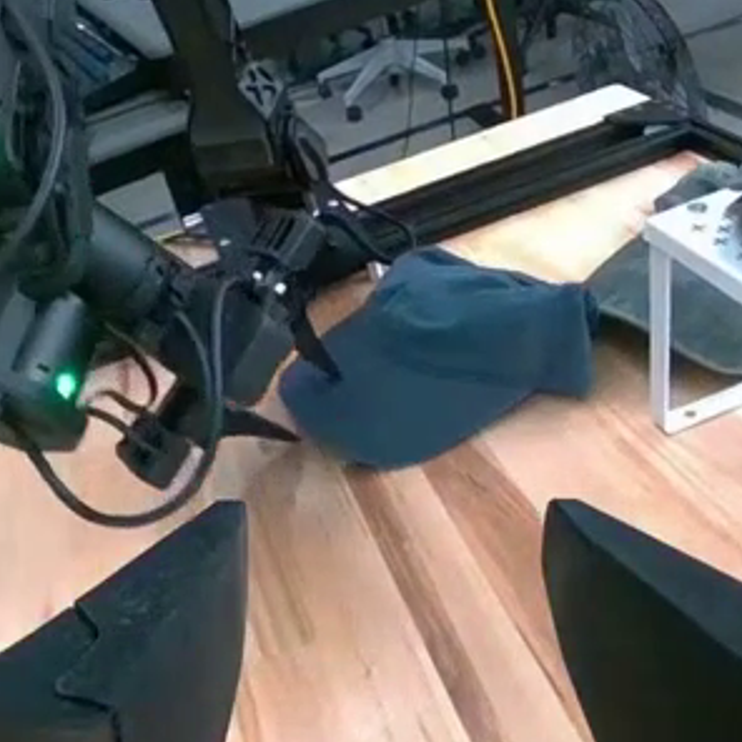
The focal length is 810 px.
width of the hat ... 20.4 centimeters
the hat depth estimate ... 49.8 centimeters
